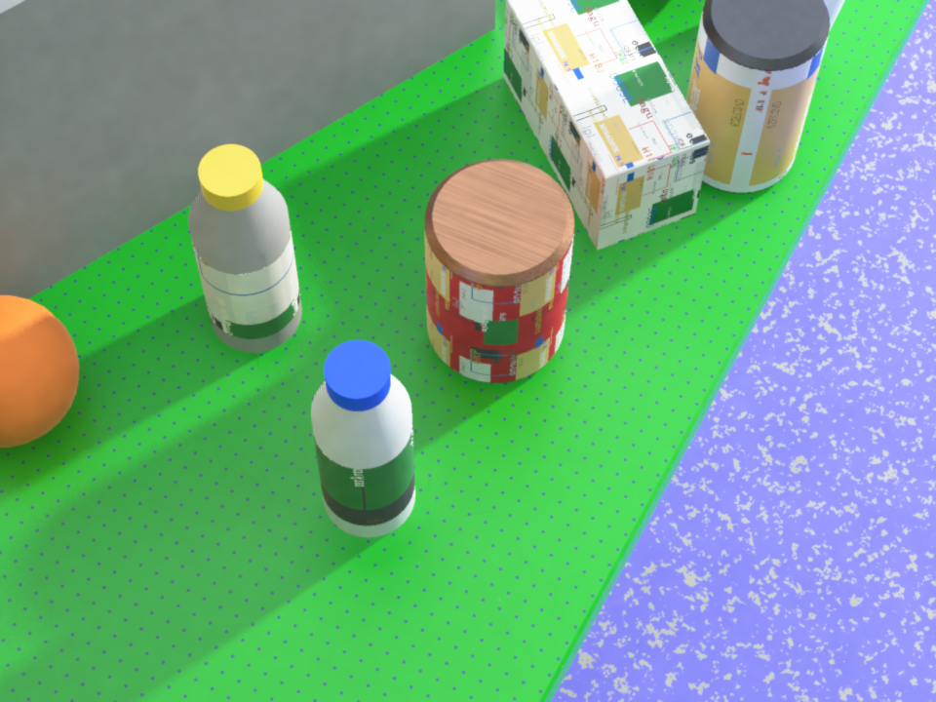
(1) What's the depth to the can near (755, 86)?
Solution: 981 millimeters.
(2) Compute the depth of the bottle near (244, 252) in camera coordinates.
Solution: 936 millimeters.
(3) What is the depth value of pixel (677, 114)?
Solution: 1010 millimeters.
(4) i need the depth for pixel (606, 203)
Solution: 1013 millimeters.
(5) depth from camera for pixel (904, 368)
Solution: 1939 millimeters.
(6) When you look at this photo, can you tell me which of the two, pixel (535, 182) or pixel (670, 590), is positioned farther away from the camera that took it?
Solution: Pixel (670, 590).
